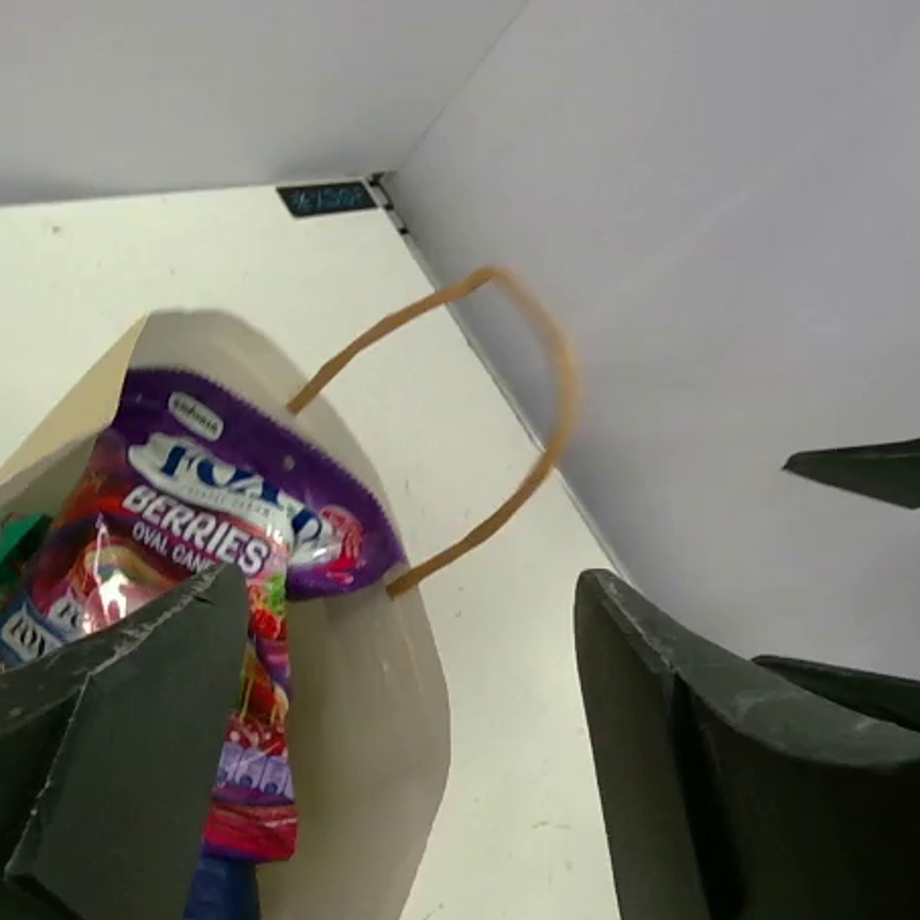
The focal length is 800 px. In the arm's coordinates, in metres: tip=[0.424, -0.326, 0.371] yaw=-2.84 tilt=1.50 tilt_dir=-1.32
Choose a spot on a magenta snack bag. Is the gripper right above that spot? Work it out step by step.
Magenta snack bag: pixel (195, 482)
Spot straight below the gripper: (17, 858)
Error right in the picture ≈ -0.017 m (as if seen from straight overhead; perspective puts the point's pixel right of the landing spot)
Error up in the picture ≈ 0.072 m
Picture right, in the arm's axes = (cos(yaw), sin(yaw)) = (cos(-2.84), sin(-2.84)) = (-0.955, -0.297)
Picture up, in the arm's axes = (-sin(yaw), cos(yaw)) = (0.297, -0.955)
Move = error right * picture right + error up * picture up = -0.017 * (-0.955, -0.297) + 0.072 * (0.297, -0.955) = (0.038, -0.064) m
New position = tip + move = (0.424, -0.326) + (0.038, -0.064) = (0.462, -0.390) m
Length of the move = sqrt(0.038^2 + (-0.064)^2) = 0.074 m
Lined up (within 0.02 m)? 0.074 >= 0.02, so no
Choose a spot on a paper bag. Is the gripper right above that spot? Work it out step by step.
Paper bag: pixel (372, 715)
Spot straight below the gripper: (17, 858)
Error right in the picture ≈ 0.066 m
Error up in the picture ≈ 0.023 m
Picture right, in the arm's axes = (cos(yaw), sin(yaw)) = (cos(-2.84), sin(-2.84)) = (-0.955, -0.297)
Picture up, in the arm's axes = (-sin(yaw), cos(yaw)) = (0.297, -0.955)
Move = error right * picture right + error up * picture up = 0.066 * (-0.955, -0.297) + 0.023 * (0.297, -0.955) = (-0.056, -0.042) m
New position = tip + move = (0.424, -0.326) + (-0.056, -0.042) = (0.368, -0.368) m
Length of the move = sqrt((-0.056)^2 + (-0.042)^2) = 0.070 m
Lined up (within 0.02 m)? 0.070 >= 0.02, so no
